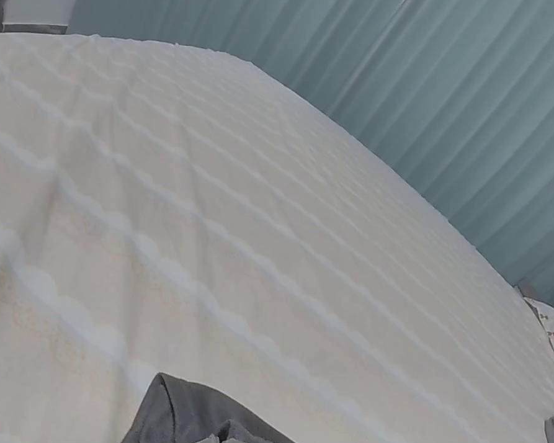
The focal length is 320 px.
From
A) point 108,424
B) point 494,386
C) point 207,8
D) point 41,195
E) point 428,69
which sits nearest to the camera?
point 108,424

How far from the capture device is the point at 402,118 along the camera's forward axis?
1.406 meters

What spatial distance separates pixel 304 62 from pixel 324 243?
4.232ft

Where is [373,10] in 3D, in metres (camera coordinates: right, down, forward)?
(0.429, -0.899, 1.280)

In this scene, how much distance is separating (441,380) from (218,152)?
38.4cm

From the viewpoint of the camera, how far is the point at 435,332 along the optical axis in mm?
408

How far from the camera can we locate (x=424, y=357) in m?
0.344

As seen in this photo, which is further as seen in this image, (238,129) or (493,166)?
(493,166)

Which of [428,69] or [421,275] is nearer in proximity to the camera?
[421,275]

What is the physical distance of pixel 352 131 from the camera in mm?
1488

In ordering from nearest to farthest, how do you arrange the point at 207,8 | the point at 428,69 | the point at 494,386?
the point at 494,386 → the point at 428,69 → the point at 207,8

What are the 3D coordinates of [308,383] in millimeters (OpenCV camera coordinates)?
(26, 116, 217)

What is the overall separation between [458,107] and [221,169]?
1337mm

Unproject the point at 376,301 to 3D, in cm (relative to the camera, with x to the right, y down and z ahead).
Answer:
(11.8, 9.0, 36.5)

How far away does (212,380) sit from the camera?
0.173m

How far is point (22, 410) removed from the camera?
0.324 feet

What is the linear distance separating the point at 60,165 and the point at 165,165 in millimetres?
109

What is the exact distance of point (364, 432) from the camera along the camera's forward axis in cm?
21.2

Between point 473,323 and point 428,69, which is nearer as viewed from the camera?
point 473,323

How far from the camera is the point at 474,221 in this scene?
1456mm

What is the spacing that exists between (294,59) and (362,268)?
4.312 feet

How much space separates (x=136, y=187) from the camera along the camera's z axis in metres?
0.263

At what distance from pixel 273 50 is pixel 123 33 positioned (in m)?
0.881
